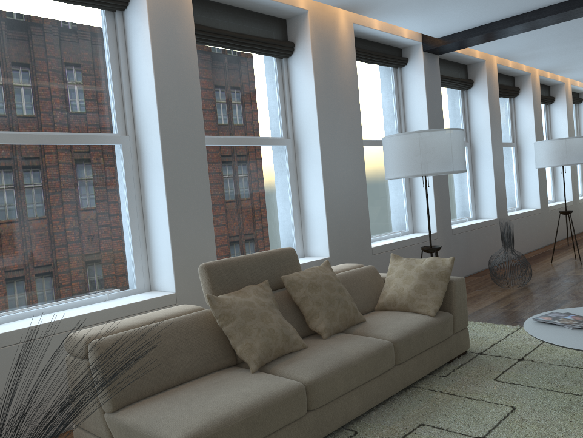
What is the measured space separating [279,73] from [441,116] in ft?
8.46

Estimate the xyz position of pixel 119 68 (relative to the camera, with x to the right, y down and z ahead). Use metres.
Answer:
(-1.28, -1.11, 4.00)

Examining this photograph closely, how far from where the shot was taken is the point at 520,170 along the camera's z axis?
9.46 meters

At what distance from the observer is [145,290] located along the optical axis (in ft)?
13.3

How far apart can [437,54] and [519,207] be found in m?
3.91

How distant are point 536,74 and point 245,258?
8.01 meters

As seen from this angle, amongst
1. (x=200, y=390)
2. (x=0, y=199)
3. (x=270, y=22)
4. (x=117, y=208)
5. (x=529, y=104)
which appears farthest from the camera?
(x=529, y=104)

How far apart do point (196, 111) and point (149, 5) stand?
0.79 metres

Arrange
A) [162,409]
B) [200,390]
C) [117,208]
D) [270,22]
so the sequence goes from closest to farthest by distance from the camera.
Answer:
[162,409]
[200,390]
[117,208]
[270,22]

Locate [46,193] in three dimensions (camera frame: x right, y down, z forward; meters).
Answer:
(-1.62, -0.17, 3.56)

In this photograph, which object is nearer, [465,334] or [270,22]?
[465,334]

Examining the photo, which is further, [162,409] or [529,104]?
[529,104]

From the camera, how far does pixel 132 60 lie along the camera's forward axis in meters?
3.97

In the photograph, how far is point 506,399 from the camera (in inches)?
122

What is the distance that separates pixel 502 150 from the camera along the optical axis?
8.18 meters

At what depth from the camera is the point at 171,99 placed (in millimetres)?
3890

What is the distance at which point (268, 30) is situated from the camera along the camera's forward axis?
5.03 metres

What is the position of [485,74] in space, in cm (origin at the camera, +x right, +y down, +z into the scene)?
(285, -212, 788)

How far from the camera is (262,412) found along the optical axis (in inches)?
96.1

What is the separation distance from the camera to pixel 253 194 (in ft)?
16.0

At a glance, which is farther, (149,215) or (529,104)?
(529,104)

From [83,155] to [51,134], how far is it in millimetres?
251

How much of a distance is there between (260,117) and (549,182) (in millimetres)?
7819
